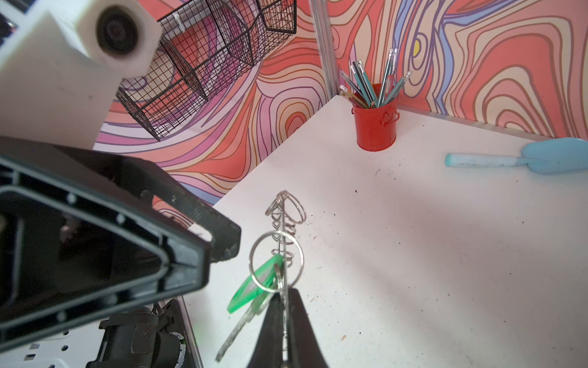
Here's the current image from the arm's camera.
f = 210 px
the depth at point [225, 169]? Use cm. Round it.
63 centimetres
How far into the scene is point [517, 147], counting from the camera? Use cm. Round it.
42 centimetres
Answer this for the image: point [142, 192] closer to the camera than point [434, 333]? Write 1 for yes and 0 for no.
1
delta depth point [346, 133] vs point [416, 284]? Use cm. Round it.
26 centimetres
